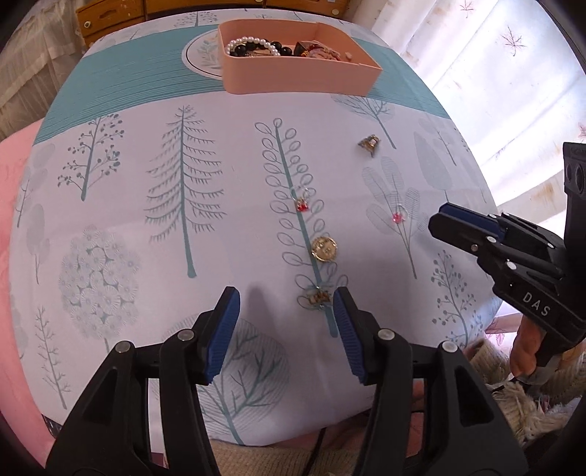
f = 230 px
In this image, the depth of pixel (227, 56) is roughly 6.5 inches.
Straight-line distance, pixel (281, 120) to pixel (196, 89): 4.3 inches.
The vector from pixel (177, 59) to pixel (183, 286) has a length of 11.9 inches.
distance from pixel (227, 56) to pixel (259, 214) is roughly 6.4 inches
